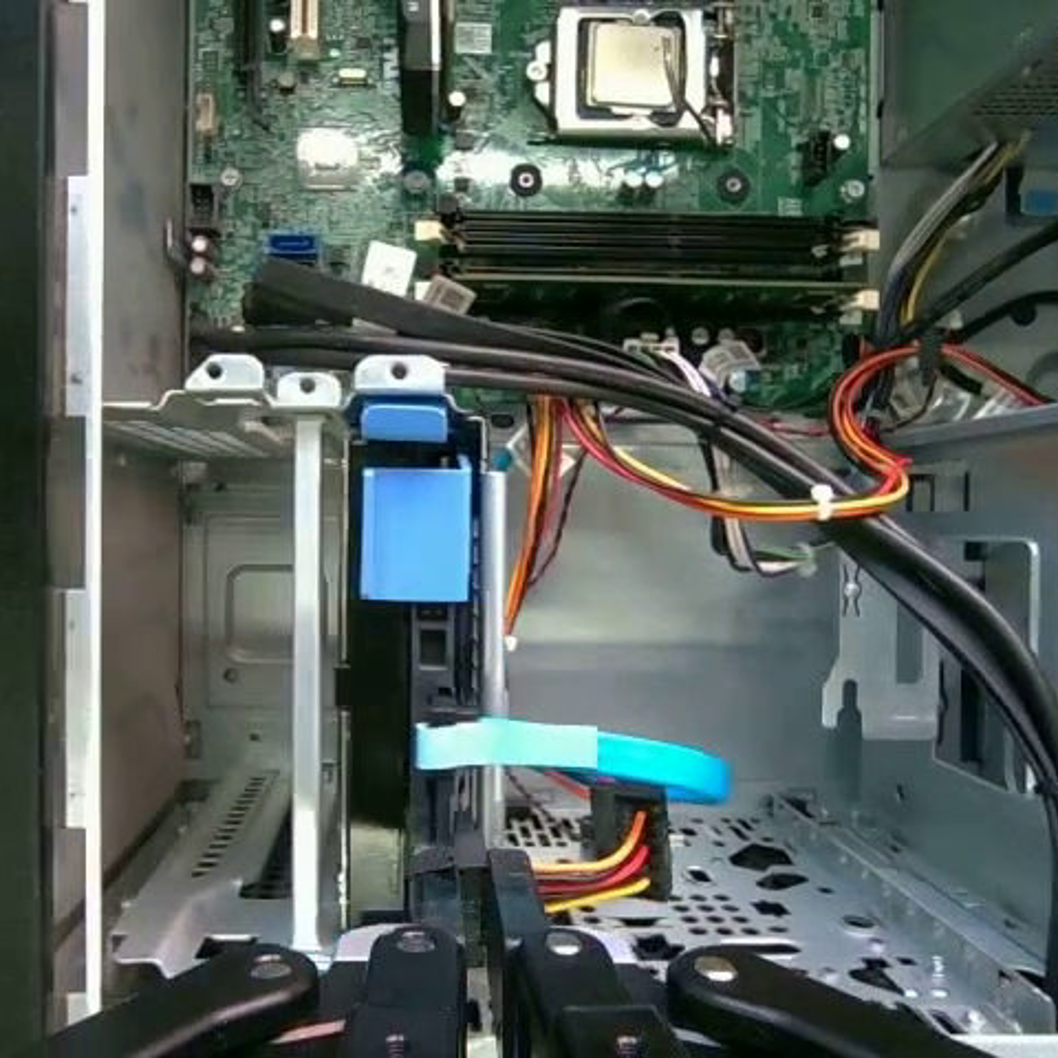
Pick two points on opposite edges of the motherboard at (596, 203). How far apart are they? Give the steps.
Actual size: about 24.6 cm
Endpoints: (188, 203), (869, 203)
Size in pixels = 869 - 188 = 681 px
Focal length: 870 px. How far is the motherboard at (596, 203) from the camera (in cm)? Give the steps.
Distance = focal length * actual size / size in pixels = 870 * 24.6 / 681 = 31.4 cm
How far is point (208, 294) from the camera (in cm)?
31.2
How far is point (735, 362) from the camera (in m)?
0.303
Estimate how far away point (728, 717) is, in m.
0.335
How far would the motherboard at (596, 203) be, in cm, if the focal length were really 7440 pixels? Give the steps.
Distance = focal length * actual size / size in pixels = 7440 * 24.6 / 681 = 268.8 cm
